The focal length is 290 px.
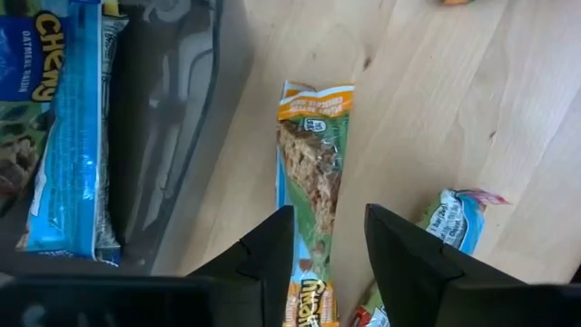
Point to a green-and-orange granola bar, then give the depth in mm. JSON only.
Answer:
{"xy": [313, 153], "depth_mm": 128}

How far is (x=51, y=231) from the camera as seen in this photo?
0.128 meters

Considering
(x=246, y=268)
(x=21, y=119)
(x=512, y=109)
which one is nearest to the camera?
(x=246, y=268)

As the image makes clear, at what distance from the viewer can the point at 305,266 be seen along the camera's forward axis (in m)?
0.133

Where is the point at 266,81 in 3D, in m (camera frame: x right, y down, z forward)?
(-0.013, -0.041, 0.142)

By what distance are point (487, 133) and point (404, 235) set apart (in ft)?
0.343

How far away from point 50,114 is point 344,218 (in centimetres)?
13.8

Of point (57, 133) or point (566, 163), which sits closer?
point (57, 133)

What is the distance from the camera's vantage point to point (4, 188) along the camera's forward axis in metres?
0.120

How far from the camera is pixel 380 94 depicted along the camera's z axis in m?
0.143

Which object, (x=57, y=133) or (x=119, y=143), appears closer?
(x=57, y=133)

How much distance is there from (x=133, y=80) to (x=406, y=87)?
0.132 m

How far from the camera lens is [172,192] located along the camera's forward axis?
0.151 metres

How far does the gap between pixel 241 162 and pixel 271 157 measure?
0.016 meters

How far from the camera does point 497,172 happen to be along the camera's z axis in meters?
0.150

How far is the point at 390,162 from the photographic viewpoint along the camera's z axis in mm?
149

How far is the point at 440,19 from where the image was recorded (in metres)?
0.138

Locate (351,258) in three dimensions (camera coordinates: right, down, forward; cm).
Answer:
(3.1, 4.9, 15.7)
